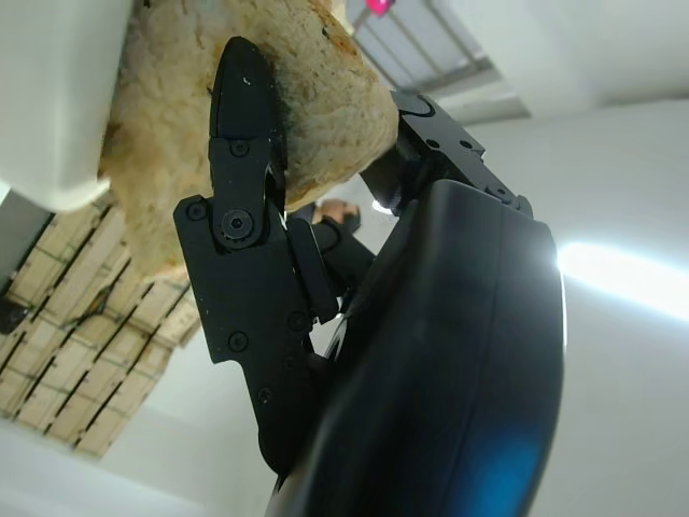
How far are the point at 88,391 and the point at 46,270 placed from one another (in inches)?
42.97

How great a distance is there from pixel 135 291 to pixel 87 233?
595 millimetres

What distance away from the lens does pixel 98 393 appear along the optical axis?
2651mm

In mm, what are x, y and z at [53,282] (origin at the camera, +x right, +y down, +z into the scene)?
(-1963, 210, 2245)

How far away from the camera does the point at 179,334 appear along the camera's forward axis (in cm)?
283.2

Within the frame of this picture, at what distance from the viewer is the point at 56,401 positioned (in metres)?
2.532

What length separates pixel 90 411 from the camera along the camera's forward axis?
8.778ft

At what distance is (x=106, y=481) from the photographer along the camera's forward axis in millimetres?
2748

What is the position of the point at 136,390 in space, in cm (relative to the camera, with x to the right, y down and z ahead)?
(-168.8, 118.1, 276.3)

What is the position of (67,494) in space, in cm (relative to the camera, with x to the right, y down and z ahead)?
(-217.3, 198.1, 254.8)

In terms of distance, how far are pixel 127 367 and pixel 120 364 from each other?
6.6cm

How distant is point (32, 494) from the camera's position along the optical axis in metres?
2.412

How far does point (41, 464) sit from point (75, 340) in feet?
3.763

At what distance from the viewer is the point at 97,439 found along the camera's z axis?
108.63 inches

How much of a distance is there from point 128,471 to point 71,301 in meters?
1.699

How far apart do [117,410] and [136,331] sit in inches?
28.94

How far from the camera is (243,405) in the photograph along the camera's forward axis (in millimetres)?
3719

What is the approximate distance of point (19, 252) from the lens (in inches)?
81.46
